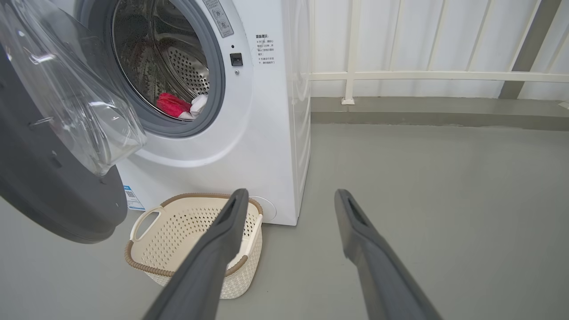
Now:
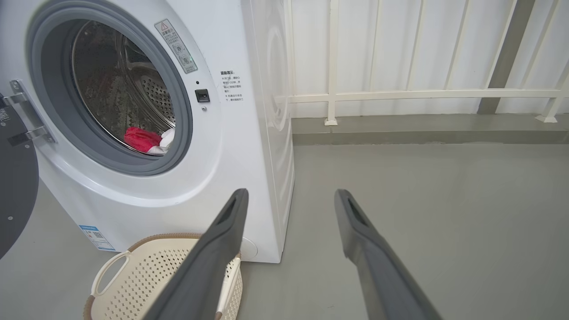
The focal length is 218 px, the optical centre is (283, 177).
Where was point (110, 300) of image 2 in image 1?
[145, 246]
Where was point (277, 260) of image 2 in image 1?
[294, 223]
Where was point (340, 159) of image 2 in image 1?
[356, 138]
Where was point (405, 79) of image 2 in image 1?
[427, 59]
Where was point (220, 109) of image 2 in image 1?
[253, 72]
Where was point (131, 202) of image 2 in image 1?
[163, 162]
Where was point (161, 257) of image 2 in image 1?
[188, 214]
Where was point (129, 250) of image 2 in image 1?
[161, 205]
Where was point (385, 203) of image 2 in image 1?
[398, 179]
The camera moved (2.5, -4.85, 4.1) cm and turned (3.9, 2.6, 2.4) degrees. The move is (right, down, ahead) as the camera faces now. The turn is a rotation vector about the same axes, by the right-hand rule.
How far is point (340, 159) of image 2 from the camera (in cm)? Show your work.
Same point in image 1: (356, 138)
Lens distortion: small
Corrected for the turn = (356, 138) rotated by (-3.9, -2.6, -2.4) degrees = (343, 151)
Disparity in y = 151 − 159 = -8 px, too small to triangulate
Estimated depth ≈ 112.2 cm
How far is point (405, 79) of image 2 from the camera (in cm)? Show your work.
Same point in image 1: (427, 59)
Lens distortion: small
Corrected for the turn = (427, 59) rotated by (-3.9, -2.6, -2.4) degrees = (404, 75)
Disparity in y = 75 − 79 = -4 px, too small to triangulate
Estimated depth ≈ 118.3 cm
